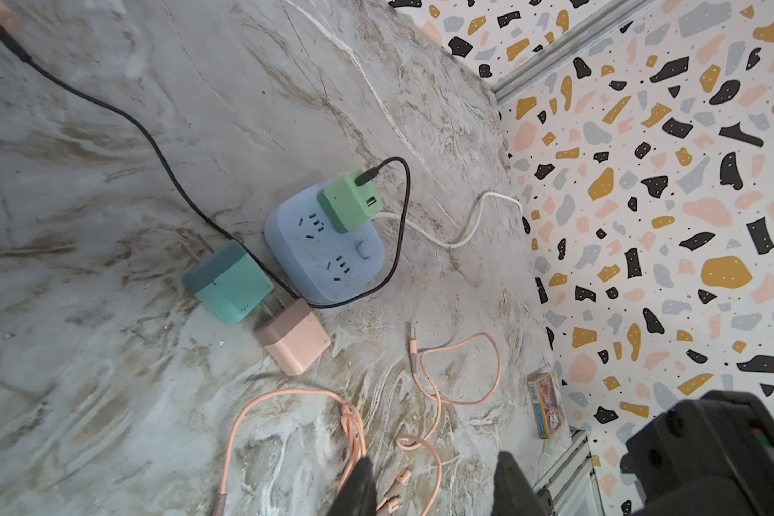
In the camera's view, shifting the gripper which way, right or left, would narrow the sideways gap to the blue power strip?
Left
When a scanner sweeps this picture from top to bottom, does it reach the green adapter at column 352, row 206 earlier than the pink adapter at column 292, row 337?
Yes
